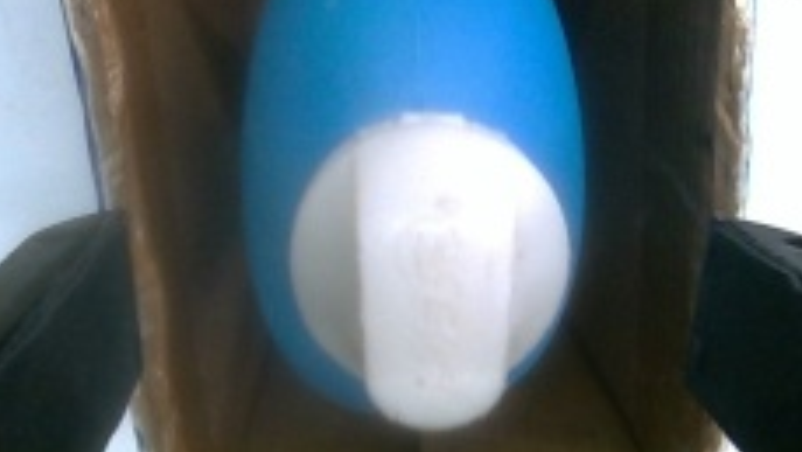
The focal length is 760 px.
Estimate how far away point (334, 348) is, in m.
0.088
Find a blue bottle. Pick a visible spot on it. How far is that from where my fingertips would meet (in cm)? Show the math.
Where the fingertips would meet: pixel (409, 275), depth ≈ 11.2 cm
Blue bottle: pixel (415, 166), depth ≈ 8.2 cm
Ahead = object depth - fingertip depth = 8.2 - 11.2 = -3.0 cm
Right of the fingertips ≈ -0.2 cm
Down from the fingertips ≈ -1.4 cm
Total distance = √(ahead² + right² + down²) = √((-3.0)² + (-0.2)² + (-1.4)²) = 3.3 cm
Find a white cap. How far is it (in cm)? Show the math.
Pixel: (429, 250)
Edge pixels: (332, 360), (530, 162)
Size in pixels = √((530 - 332)² + (360 - 162)²) = 280 px
Actual size ≈ 3.2 cm
Depth = focal length · actual size / size in pixels = 760 · 3.2 / 280 = 8.7 cm
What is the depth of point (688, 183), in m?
0.122
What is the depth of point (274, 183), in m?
0.104
